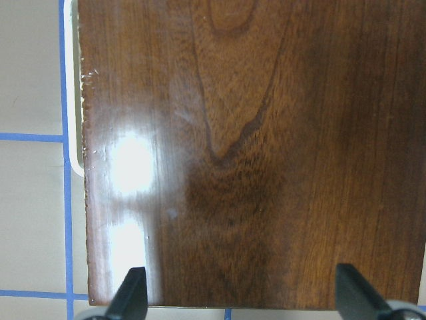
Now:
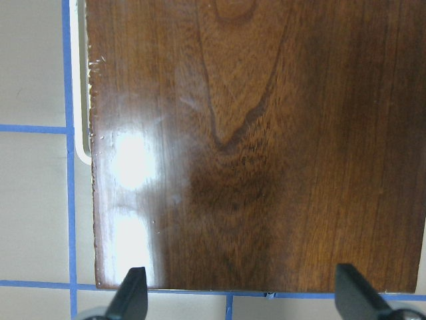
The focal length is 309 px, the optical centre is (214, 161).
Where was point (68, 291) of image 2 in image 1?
[64, 301]
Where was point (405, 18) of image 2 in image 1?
[405, 30]
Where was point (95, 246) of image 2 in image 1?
[88, 262]
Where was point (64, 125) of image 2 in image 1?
[60, 133]
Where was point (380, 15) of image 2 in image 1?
[379, 26]
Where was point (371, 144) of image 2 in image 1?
[370, 158]
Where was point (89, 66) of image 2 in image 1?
[82, 79]
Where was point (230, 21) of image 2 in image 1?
[226, 33]
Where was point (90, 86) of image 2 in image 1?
[82, 99]
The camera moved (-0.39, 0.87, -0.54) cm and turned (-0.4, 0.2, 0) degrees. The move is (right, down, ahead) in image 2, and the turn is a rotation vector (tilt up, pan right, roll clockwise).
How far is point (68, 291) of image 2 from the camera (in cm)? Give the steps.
Same point in image 1: (64, 301)
Lens distortion: small
With the camera's turn undone = (64, 301) rotated by (0.4, -0.2, 0) degrees = (63, 299)
Disparity in y = 299 - 291 = 8 px, too small to triangulate
Estimated depth ~ 46.7 cm
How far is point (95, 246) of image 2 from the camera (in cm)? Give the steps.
Same point in image 1: (88, 262)
Lens distortion: small
With the camera's turn undone = (88, 262) rotated by (0.4, -0.2, 0) degrees = (87, 260)
Disparity in y = 260 - 246 = 14 px
Pixels from centre = 260 - 161 = 99 px
Depth = (focal length * move down - pixels from centre * move ahead) / disparity = (309 * 0.87 - 99 * (-0.54)) / 14 = (268.83 - (-53.46)) / 14 = 322.29 / 14 = 23.0 cm
